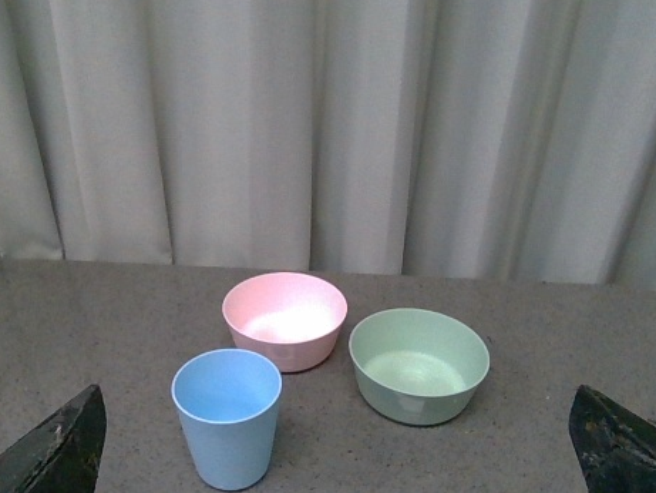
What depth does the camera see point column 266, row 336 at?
0.57 m
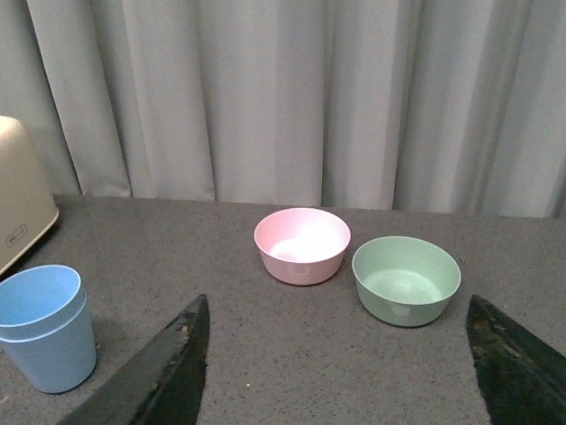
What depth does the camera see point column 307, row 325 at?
0.48 m
